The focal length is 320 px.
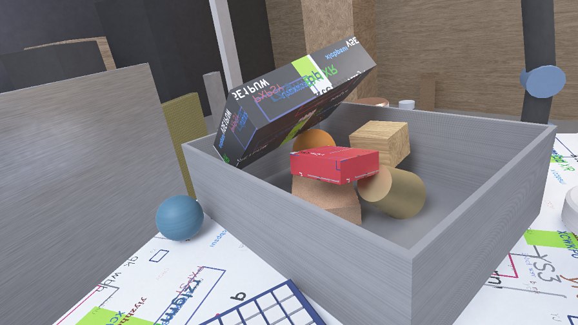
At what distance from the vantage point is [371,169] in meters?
0.38

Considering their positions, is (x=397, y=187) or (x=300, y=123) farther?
(x=300, y=123)

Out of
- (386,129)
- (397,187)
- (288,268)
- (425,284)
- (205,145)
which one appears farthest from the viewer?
(205,145)

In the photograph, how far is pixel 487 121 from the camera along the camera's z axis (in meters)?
0.42

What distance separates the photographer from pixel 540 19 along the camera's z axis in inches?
20.16

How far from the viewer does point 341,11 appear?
58.45 inches

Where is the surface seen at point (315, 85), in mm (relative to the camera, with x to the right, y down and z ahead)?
(33, -96, 394)

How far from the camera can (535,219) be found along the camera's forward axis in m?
0.40

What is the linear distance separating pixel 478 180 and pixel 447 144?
66mm

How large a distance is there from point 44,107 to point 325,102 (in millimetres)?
606

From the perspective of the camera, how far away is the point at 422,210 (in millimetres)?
450

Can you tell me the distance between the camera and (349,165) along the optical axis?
35.4 cm

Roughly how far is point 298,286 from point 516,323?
0.668ft

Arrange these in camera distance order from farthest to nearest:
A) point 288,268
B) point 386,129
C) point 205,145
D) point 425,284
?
point 205,145 → point 386,129 → point 288,268 → point 425,284

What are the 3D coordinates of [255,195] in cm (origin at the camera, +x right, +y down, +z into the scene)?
(-3.7, 3.6, 35.3)

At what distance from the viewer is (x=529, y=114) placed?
1.886 ft

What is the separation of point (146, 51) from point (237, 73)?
0.55 meters

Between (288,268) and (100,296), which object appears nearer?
(288,268)

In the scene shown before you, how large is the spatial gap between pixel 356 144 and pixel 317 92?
119mm

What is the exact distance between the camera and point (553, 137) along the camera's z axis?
1.205ft

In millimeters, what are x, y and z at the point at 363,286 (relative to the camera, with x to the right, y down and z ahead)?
(60, 100, 256)

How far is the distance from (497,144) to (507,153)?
0.052ft
